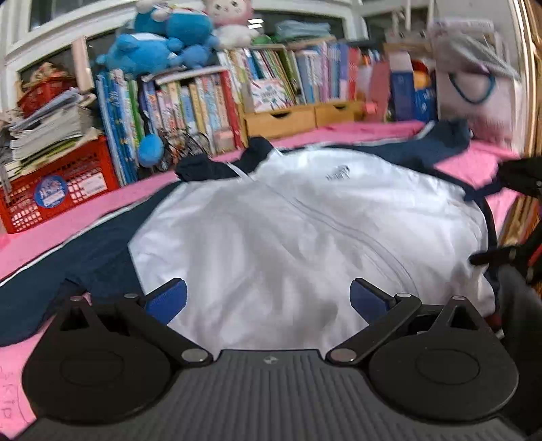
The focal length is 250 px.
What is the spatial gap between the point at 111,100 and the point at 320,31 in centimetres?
70.4

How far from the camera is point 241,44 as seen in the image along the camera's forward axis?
60.0cm

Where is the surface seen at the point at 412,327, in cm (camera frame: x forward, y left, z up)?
(7.9, -5.4, -4.0)

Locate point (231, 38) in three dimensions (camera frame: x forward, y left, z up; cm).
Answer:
(57.4, 11.1, 51.4)

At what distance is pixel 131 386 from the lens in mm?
42

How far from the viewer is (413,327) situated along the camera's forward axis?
0.257ft

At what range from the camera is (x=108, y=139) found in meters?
0.474

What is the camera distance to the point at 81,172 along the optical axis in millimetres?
457

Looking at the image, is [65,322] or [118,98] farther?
[118,98]

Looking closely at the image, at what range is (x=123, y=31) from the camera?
0.429 m

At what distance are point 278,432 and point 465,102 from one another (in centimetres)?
76.0

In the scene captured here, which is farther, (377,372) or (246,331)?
(246,331)

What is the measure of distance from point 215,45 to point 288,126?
0.318 m

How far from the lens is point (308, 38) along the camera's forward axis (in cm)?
67.8

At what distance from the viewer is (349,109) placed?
0.777 meters

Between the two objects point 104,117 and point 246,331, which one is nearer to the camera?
point 246,331

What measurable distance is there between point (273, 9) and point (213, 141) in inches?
22.64

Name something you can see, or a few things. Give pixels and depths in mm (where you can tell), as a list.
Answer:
- red crate [58,190]: 436 mm
- pink cover [61,224]: 399 mm
- jacket [288,231]
